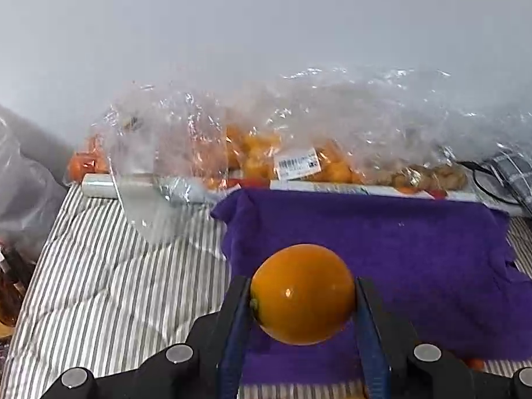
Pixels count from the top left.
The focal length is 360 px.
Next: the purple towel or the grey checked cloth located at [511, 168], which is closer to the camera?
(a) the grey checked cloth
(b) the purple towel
b
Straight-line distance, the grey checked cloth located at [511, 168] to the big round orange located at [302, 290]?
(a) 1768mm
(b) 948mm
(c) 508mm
c
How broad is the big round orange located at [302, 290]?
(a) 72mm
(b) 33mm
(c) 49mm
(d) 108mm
b
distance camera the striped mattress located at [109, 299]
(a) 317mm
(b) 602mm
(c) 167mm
a
